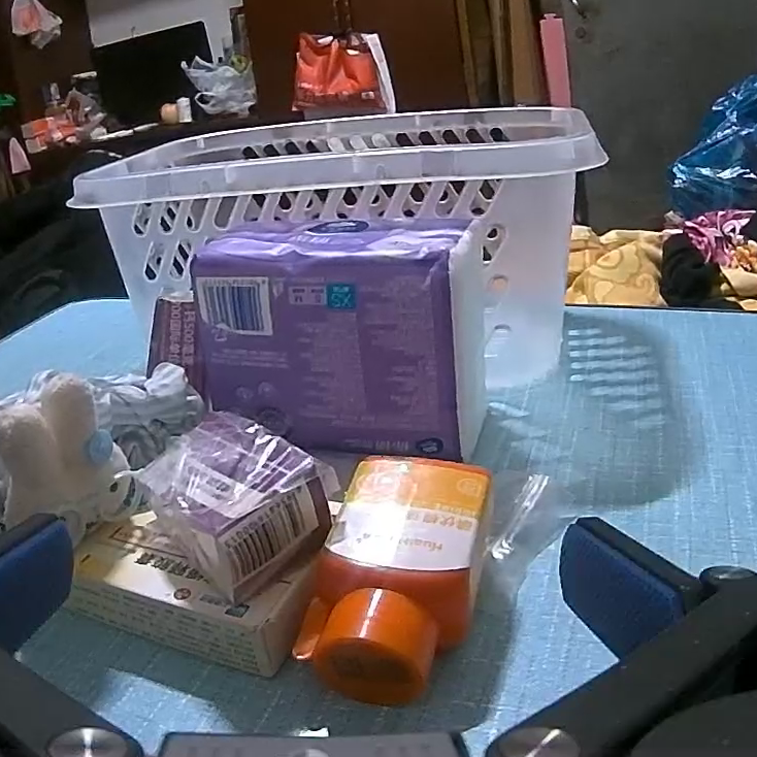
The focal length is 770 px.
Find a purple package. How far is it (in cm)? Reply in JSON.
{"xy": [341, 333], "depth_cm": 31.9}
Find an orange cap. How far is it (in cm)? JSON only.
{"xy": [376, 645], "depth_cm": 20.2}
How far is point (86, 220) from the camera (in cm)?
151.5
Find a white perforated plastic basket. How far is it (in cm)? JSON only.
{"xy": [496, 165], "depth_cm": 33.4}
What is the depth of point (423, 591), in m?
0.216
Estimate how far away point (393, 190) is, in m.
0.355
